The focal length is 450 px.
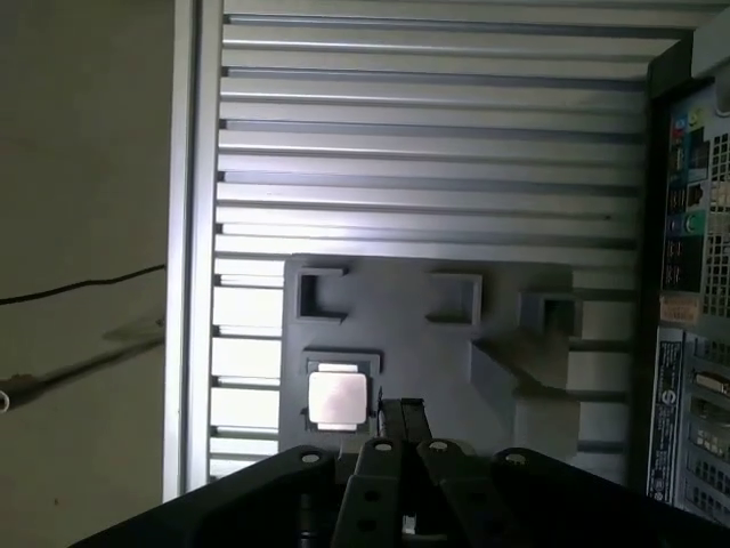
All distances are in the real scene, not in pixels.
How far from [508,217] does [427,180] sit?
0.068m

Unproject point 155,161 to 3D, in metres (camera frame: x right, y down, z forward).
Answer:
(-0.547, -0.307, 1.166)

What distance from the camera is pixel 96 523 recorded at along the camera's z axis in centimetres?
122.1

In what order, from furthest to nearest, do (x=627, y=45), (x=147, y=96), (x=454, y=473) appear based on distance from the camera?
1. (x=147, y=96)
2. (x=627, y=45)
3. (x=454, y=473)

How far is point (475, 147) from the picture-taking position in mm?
341

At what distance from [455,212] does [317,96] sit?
13.7 cm

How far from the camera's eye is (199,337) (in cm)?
35.0

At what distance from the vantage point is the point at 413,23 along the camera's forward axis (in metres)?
0.339

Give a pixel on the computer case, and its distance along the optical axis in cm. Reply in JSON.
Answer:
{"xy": [691, 285], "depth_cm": 29.3}

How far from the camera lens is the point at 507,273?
340mm

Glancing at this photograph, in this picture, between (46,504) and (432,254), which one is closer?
(432,254)

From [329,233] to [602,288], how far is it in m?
0.214

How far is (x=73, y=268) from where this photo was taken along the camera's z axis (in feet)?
3.866

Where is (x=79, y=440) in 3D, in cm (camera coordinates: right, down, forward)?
(-77.5, 43.4, 120.4)

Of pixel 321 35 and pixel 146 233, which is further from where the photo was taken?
pixel 146 233

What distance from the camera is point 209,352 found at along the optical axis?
1.150 ft

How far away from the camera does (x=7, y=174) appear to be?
117.2cm

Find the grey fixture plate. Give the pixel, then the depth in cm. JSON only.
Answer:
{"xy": [411, 344], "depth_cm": 34.1}

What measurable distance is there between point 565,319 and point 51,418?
1.372 m
